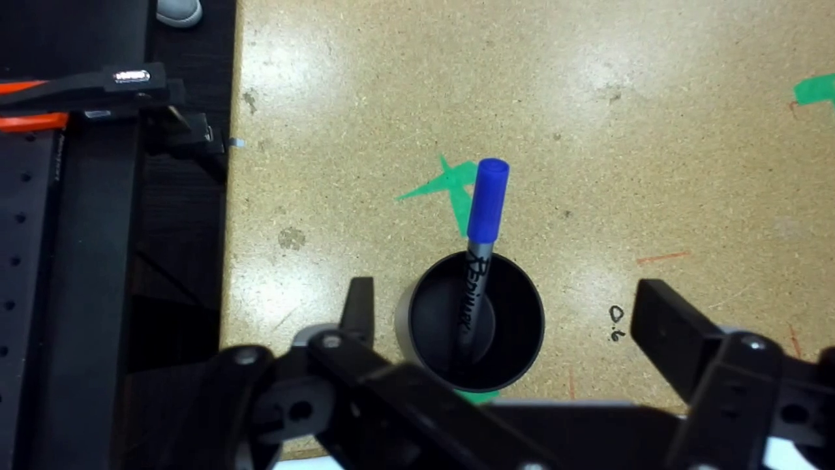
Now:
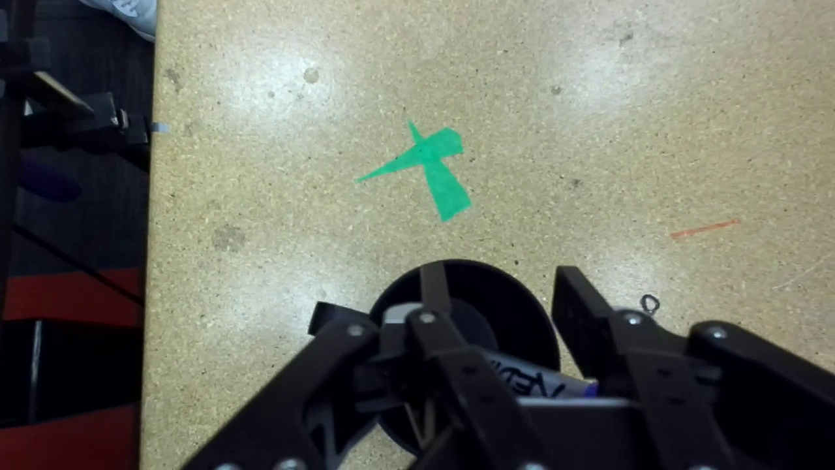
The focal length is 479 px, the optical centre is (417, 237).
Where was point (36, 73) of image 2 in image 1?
[169, 106]
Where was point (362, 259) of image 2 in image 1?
[397, 263]
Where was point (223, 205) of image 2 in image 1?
[288, 211]
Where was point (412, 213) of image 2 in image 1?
[438, 229]
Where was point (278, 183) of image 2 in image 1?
[332, 196]
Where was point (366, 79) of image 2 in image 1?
[407, 115]
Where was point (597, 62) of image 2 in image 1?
[590, 116]
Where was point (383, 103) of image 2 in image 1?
[419, 136]
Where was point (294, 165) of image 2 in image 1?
[346, 182]
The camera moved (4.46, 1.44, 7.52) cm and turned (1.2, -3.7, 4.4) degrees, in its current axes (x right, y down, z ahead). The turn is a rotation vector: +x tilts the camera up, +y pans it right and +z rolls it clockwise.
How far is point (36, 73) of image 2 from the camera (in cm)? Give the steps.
In image 1: (169, 106)
Lens distortion: small
Without the rotation = (169, 106) rotated by (-1.2, 3.7, -4.4) degrees = (200, 138)
Parallax in x = 200 - 36 = 164 px
Pixels from centre = 200 - 417 = -217 px
Depth = (focal length * move right - pixels from centre * move ahead) / parallax = (479 * 4.46 - (-217) * 7.52) / 164 = (2136.34 - (-1631.84)) / 164 = 3768.18 / 164 = 23.0 cm
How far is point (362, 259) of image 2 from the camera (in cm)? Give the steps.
In image 1: (397, 263)
Lens distortion: small
Without the rotation = (397, 263) rotated by (-1.2, 3.7, -4.4) degrees = (430, 273)
Parallax in x = 430 - 362 = 68 px
Pixels from centre = 430 - 417 = 13 px
Depth = (focal length * move right - pixels from centre * move ahead) / parallax = (479 * 4.46 - 13 * 7.52) / 68 = (2136.34 - 97.76) / 68 = 2038.58 / 68 = 30.0 cm
